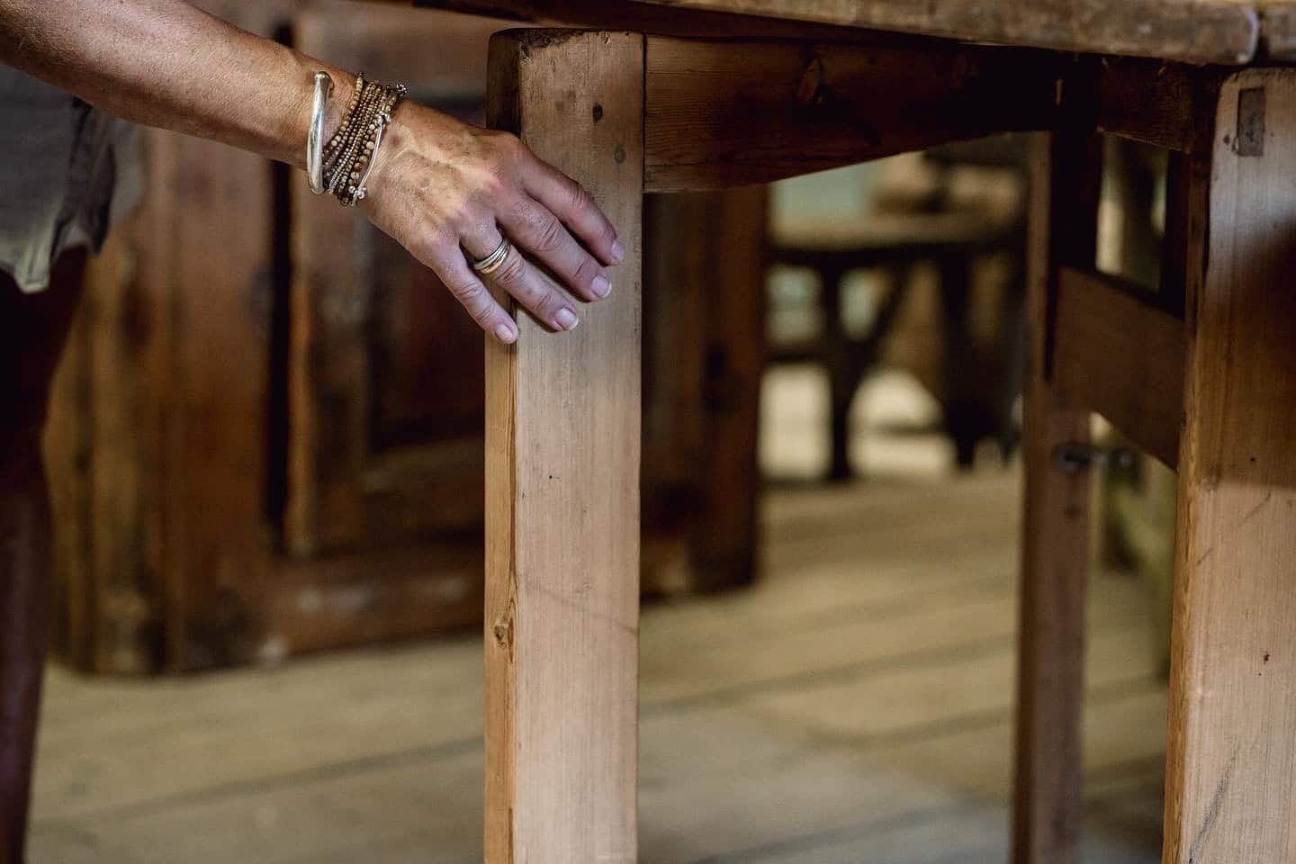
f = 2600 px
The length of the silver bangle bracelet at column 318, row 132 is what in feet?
0.2 feet.
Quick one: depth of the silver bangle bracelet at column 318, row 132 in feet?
4.7 feet.
